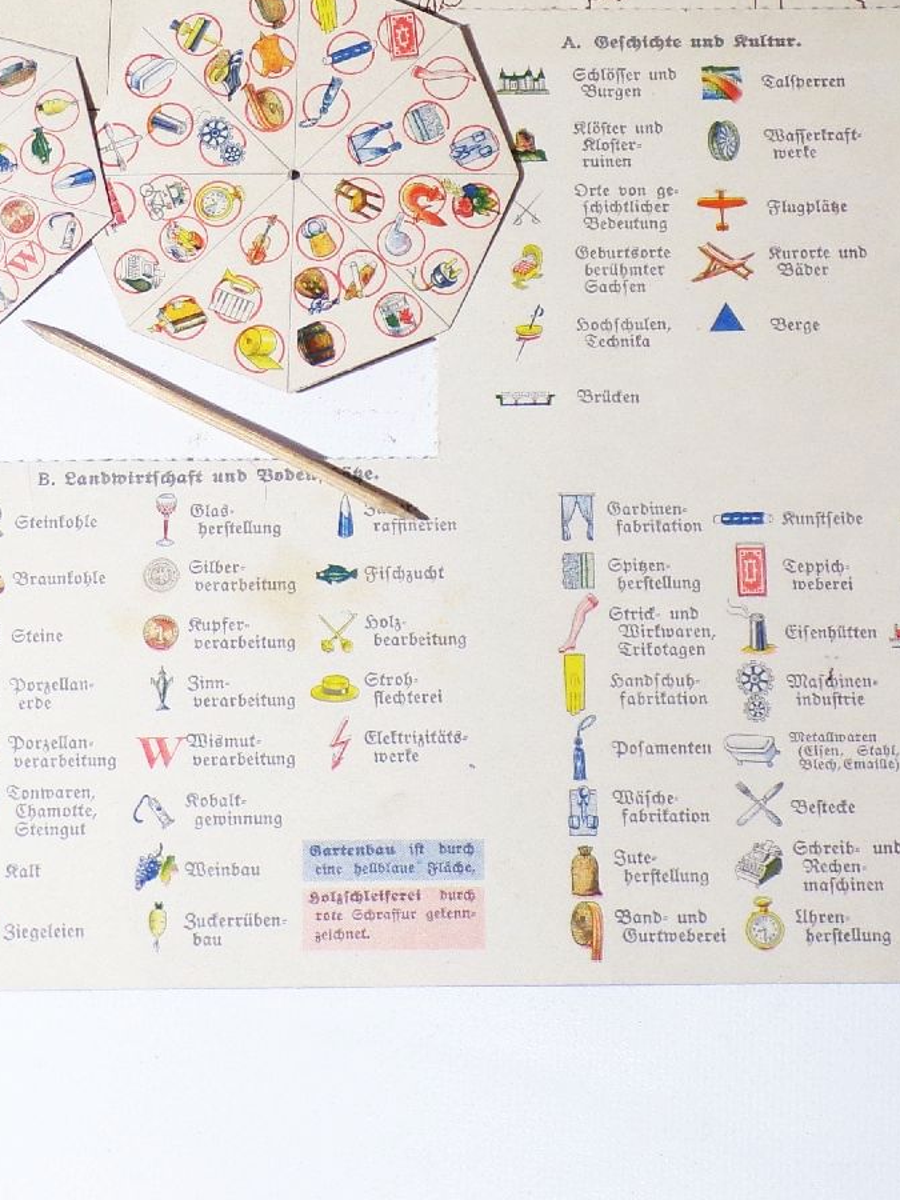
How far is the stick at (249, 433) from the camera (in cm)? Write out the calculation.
Endpoints: (26, 319), (423, 521)
Real span ≈ 6.4 cm
Span in the image = √((423 − 26)² + (521 − 319)²) = 445 px
Focal length ≈ 3480 px
Distance from the camera = focal length × real span ÷ span in the image = 3480 × 6.4 ÷ 445 = 50.0 cm
